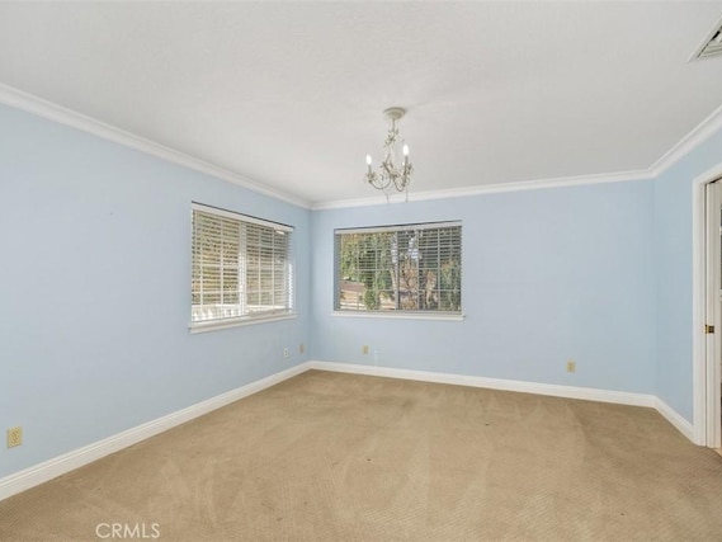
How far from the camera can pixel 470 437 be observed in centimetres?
308

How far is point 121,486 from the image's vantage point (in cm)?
229

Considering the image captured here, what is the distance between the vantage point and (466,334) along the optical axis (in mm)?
4552

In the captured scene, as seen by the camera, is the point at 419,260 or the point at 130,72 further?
the point at 419,260

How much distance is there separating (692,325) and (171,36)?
4.04 metres

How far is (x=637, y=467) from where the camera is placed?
8.49ft

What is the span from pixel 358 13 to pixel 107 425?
3.11 m

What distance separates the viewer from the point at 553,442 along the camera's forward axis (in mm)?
2989

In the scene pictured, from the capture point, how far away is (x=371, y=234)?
204 inches

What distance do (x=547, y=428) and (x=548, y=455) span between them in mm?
545

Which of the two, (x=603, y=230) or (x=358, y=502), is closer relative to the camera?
(x=358, y=502)

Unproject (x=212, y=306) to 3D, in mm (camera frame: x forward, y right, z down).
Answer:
(3744, -1495, 358)

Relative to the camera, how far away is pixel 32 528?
191 cm

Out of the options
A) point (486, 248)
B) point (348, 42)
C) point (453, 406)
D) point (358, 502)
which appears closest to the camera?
point (348, 42)

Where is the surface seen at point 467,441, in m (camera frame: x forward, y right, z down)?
(3.00, 0.85, 1.36)

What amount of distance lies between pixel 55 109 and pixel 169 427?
2.54m

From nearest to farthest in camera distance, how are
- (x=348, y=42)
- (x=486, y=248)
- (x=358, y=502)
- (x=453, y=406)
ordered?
(x=348, y=42), (x=358, y=502), (x=453, y=406), (x=486, y=248)

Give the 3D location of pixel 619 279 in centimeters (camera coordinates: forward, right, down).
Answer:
(397, 270, 9)

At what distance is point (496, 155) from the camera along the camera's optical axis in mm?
3391

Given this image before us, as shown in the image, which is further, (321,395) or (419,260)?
(419,260)

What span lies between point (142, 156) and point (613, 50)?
3223 mm

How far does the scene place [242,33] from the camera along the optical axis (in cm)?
169

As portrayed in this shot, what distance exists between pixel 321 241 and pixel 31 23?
389cm
